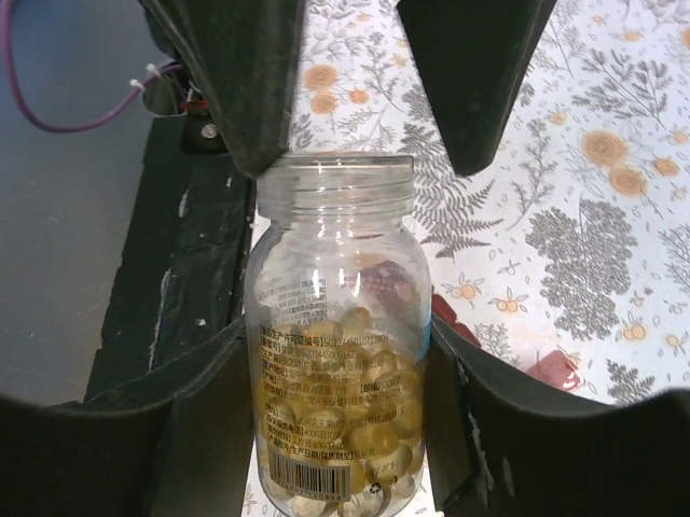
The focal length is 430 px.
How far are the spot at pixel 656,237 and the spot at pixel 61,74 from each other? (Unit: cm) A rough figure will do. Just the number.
70
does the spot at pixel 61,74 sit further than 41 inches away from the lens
No.
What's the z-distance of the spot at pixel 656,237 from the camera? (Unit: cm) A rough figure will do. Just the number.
36
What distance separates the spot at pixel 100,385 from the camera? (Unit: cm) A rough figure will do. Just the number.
36
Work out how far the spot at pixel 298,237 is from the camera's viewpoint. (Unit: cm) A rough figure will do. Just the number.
10
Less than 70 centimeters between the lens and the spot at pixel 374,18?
Yes.
